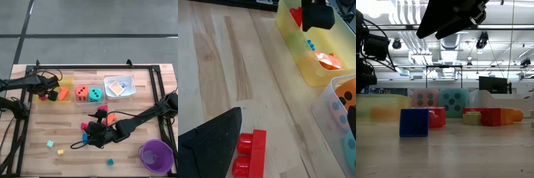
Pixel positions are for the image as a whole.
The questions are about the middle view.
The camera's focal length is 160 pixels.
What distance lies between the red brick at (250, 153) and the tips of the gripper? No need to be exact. The fingertips are 14 centimeters from the red brick at (250, 153).
